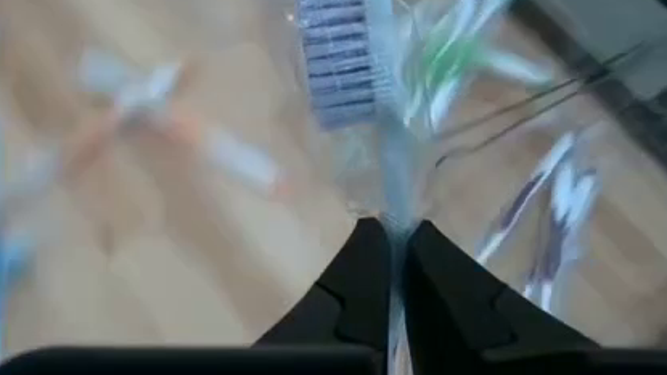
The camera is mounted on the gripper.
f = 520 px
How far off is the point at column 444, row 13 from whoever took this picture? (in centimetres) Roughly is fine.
44 centimetres
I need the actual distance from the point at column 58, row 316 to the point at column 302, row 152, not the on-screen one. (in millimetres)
195 millimetres
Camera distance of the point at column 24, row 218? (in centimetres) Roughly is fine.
35 centimetres
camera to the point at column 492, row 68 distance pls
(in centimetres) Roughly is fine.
44 centimetres
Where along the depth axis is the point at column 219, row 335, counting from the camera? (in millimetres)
349 millimetres
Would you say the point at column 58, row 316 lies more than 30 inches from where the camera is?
No
